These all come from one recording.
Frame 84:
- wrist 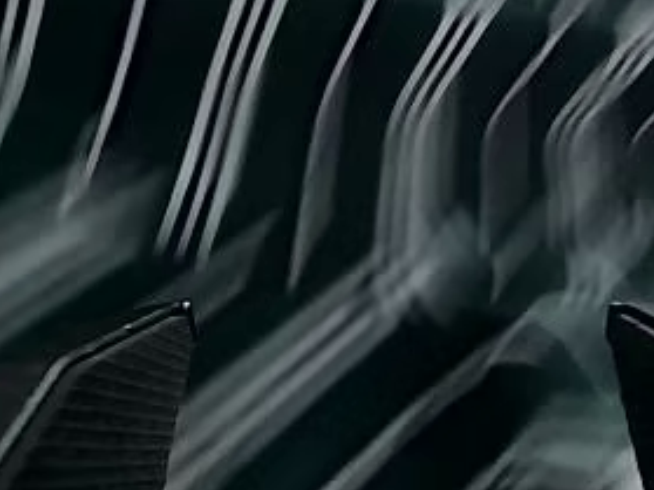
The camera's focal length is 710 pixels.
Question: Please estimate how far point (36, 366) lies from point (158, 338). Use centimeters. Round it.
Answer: 2 cm

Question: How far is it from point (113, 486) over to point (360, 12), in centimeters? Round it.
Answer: 11 cm

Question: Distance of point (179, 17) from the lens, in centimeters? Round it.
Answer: 15 cm

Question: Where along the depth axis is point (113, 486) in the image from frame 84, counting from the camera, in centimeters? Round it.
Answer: 8 cm

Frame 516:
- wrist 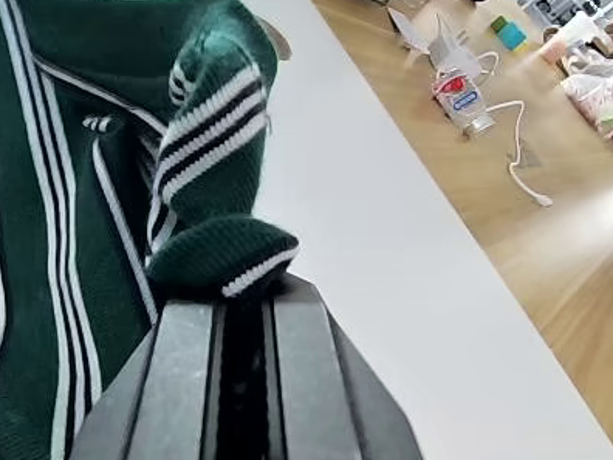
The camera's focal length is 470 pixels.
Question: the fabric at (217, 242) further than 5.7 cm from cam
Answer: Yes

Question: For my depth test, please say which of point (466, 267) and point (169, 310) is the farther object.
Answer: Point (466, 267)

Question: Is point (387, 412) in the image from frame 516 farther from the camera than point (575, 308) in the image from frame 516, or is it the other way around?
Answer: Point (575, 308) in the image from frame 516

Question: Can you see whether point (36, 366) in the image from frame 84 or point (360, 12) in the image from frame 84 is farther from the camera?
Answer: Point (360, 12) in the image from frame 84

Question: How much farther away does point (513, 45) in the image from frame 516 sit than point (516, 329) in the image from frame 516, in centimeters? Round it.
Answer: 75 cm

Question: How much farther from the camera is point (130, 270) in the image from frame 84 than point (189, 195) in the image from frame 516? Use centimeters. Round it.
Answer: 4 cm

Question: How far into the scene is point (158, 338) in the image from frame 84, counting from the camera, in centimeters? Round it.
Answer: 9 cm

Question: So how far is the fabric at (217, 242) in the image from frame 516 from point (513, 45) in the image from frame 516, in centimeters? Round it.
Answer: 121 cm

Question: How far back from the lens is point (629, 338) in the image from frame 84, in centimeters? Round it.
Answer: 9 cm

